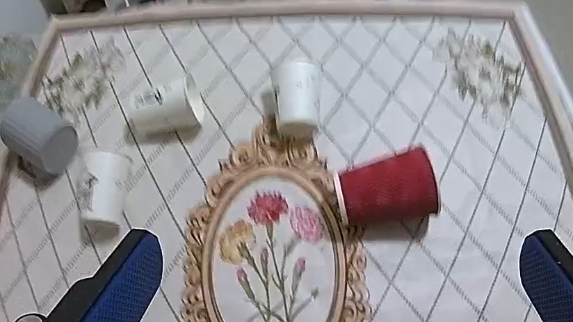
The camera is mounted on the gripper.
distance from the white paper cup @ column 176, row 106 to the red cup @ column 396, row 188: 29.2 centimeters
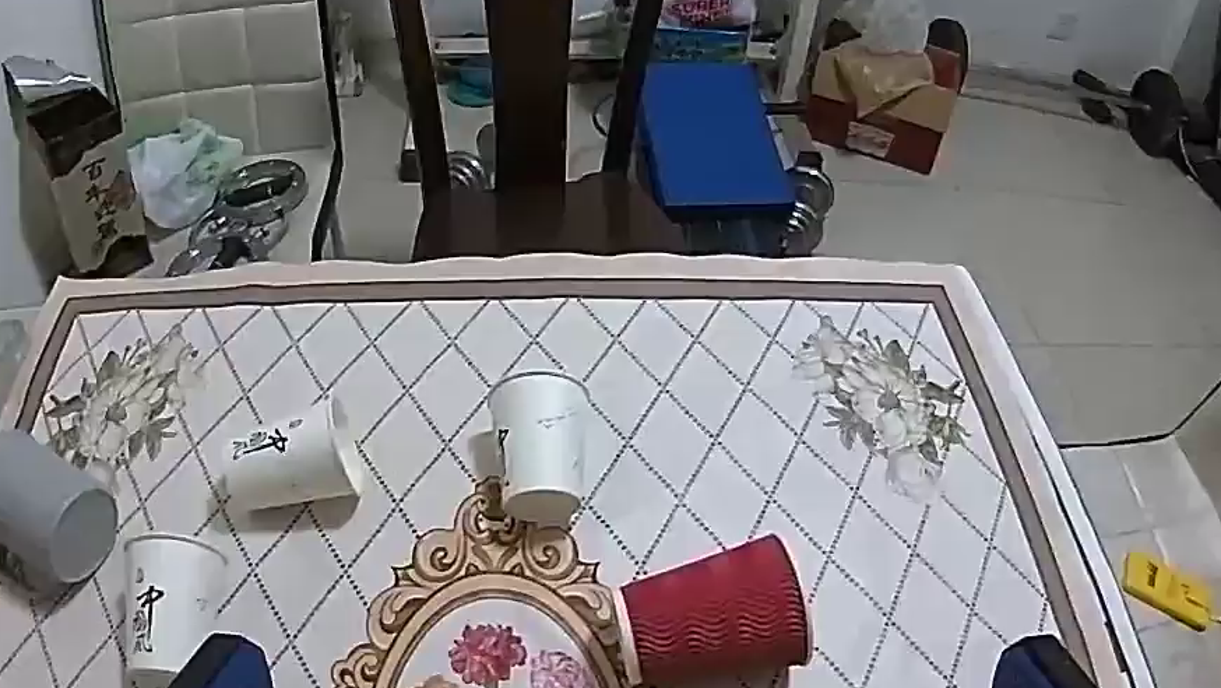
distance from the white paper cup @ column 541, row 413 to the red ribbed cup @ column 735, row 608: 19.2 centimeters
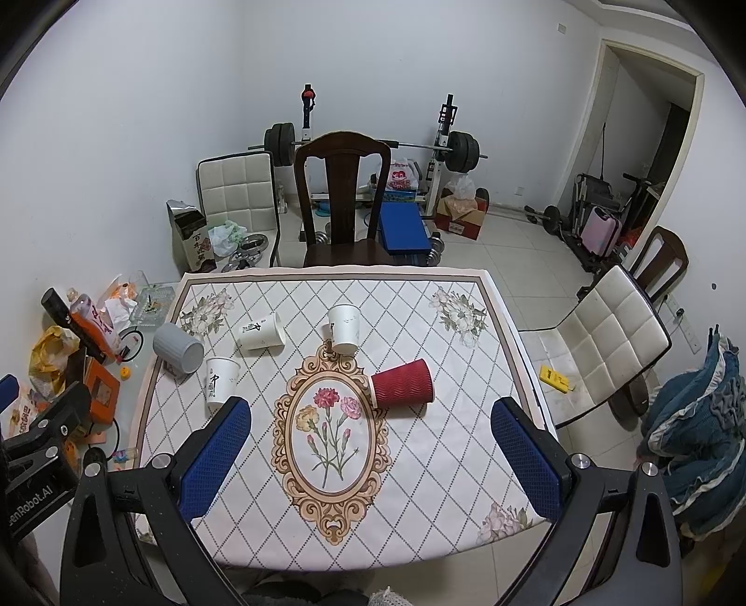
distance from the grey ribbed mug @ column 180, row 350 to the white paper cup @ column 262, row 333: 18.5 centimeters
